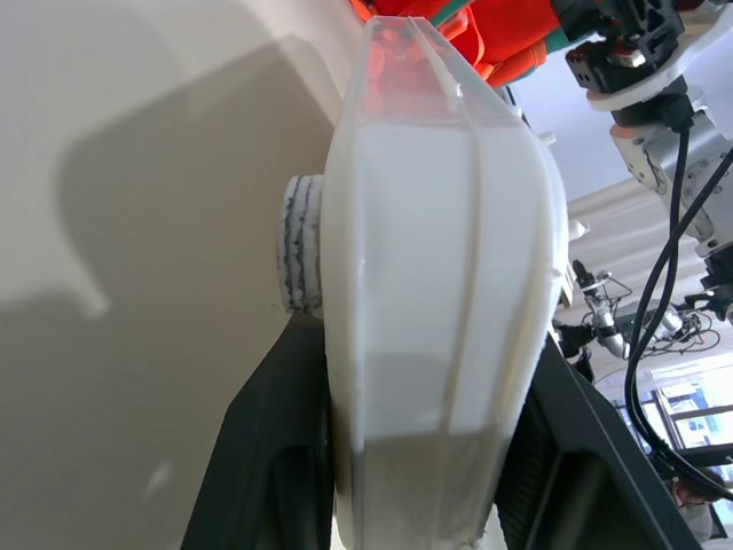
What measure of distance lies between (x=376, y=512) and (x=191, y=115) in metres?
0.119

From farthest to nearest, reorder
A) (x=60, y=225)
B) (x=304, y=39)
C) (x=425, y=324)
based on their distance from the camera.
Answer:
(x=304, y=39) → (x=60, y=225) → (x=425, y=324)

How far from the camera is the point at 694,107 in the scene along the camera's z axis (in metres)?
0.298

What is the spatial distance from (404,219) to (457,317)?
0.046 feet

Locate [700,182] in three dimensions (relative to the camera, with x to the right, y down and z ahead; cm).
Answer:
(23.0, -6.5, 30.7)

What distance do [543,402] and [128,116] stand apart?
0.117 m

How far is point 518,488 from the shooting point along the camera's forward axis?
67mm

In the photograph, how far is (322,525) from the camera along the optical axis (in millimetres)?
68

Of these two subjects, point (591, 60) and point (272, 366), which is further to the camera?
point (591, 60)

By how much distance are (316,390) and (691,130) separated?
0.346 metres

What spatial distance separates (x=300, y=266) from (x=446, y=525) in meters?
0.049

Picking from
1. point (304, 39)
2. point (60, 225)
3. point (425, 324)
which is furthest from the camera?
point (304, 39)

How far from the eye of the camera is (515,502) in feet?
0.226

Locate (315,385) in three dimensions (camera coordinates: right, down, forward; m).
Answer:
(-0.007, 0.016, 0.066)

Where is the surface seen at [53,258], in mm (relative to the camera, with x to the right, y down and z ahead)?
(-61, -4, 88)

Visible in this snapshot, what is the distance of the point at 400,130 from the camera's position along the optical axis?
0.197ft

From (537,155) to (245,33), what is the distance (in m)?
0.155

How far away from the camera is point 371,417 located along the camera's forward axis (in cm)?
6.0

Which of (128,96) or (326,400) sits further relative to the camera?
(128,96)

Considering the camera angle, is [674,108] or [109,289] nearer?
[109,289]

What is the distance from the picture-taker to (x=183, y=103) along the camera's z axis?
0.133 metres

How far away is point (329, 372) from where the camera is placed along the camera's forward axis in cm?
6.3

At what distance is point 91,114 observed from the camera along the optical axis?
106 mm
